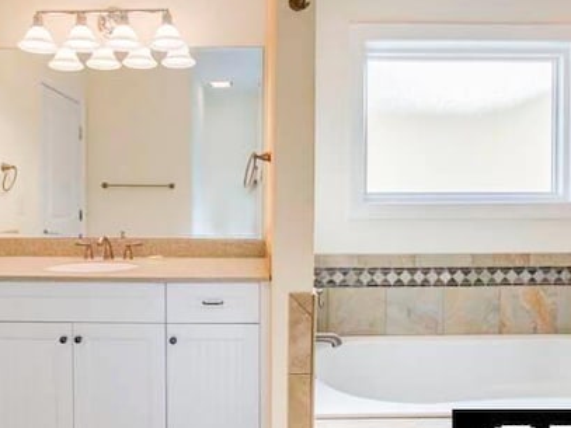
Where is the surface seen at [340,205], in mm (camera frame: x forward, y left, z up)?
(2708, -283, 45)

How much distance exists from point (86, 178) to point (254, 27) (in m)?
1.17

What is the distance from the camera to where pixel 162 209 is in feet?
8.94

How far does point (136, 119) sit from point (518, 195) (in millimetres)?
2074

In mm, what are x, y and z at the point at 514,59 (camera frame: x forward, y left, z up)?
(2787, -1230, 831)

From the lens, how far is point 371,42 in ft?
8.78

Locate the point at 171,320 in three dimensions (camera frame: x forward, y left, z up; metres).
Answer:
(2.11, 0.45, -0.42)

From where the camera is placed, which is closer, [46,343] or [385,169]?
[46,343]

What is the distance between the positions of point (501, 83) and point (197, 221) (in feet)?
5.89

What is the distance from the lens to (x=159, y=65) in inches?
106

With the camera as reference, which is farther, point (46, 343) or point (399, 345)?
point (399, 345)

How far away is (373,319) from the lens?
108 inches

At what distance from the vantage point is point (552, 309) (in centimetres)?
276

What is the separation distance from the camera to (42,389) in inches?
84.0

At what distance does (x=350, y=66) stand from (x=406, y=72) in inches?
13.8

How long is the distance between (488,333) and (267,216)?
1317 mm

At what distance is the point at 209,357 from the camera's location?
2116 millimetres

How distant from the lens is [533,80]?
2819 millimetres

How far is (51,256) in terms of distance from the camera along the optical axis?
2712 millimetres

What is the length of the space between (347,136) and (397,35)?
58 centimetres

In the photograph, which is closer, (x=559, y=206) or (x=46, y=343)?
(x=46, y=343)
